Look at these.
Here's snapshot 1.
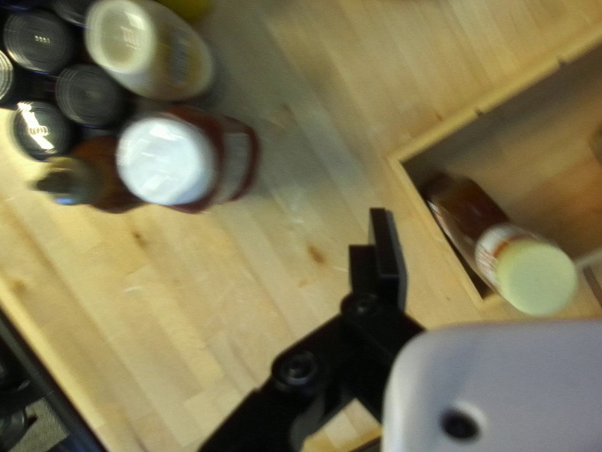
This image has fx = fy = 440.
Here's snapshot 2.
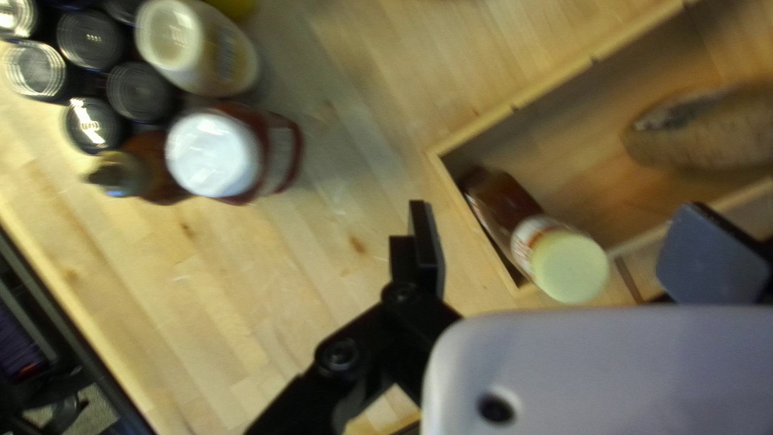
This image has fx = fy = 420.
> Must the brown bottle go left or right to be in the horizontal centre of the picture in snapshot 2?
right
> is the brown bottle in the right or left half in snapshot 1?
left
